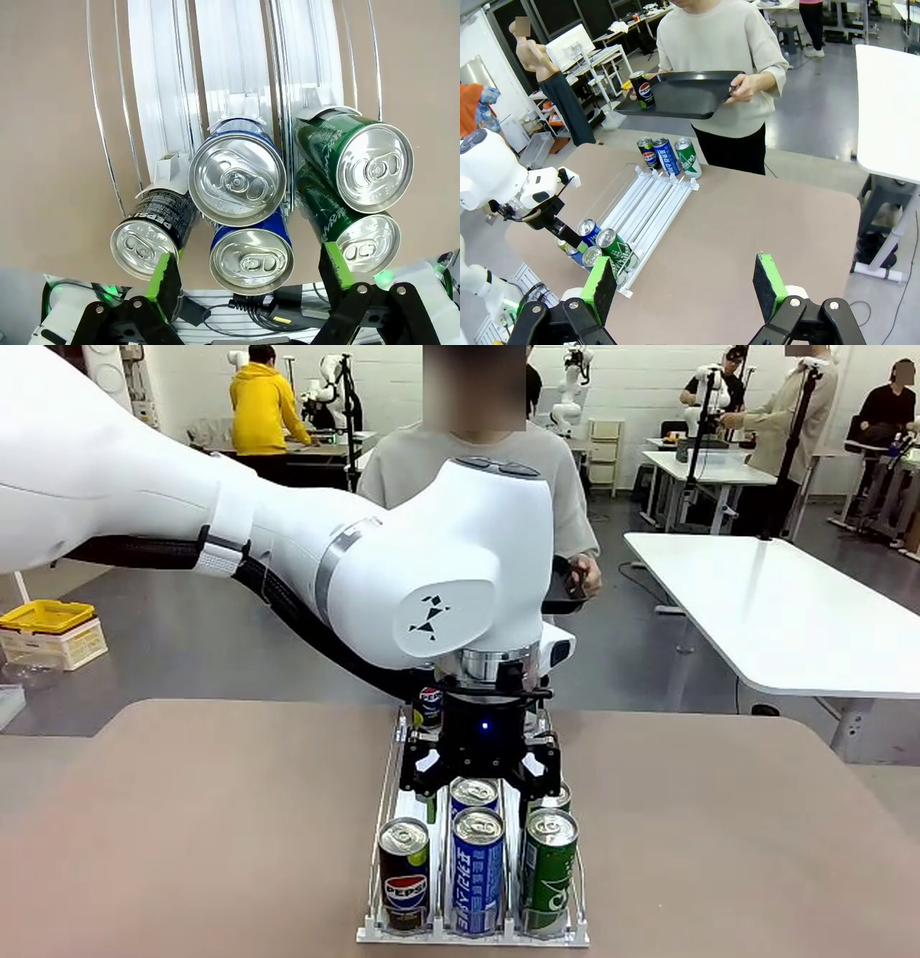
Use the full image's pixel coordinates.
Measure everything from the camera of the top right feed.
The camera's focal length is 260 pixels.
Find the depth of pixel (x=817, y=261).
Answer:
Measured from the camera, pixel (x=817, y=261) is 519 mm away.
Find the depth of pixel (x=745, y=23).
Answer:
Measured from the camera, pixel (x=745, y=23) is 676 mm away.
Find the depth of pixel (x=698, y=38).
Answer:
Measured from the camera, pixel (x=698, y=38) is 741 mm away.
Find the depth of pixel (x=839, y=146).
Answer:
Measured from the camera, pixel (x=839, y=146) is 1926 mm away.
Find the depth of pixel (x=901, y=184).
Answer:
Measured from the camera, pixel (x=901, y=184) is 1065 mm away.
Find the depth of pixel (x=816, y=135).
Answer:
Measured from the camera, pixel (x=816, y=135) is 2071 mm away.
